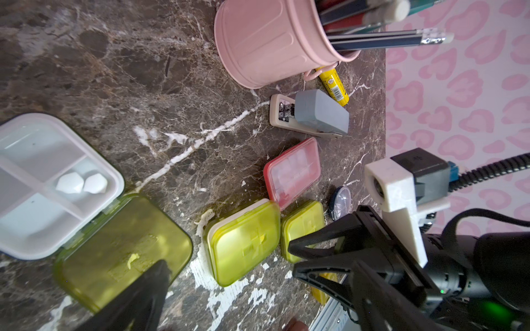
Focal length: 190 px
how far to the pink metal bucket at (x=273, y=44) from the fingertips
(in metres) Approx. 0.154 meters.
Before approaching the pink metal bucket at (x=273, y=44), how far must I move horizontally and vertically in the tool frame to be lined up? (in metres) 0.012 meters right, 0.102 meters up.
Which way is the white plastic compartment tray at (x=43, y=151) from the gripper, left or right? Left.
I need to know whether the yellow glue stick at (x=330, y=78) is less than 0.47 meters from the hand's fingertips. Yep.
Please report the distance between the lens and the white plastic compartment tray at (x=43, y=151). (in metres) Approx. 0.113 meters.
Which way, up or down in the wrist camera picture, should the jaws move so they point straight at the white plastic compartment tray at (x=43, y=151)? Up.
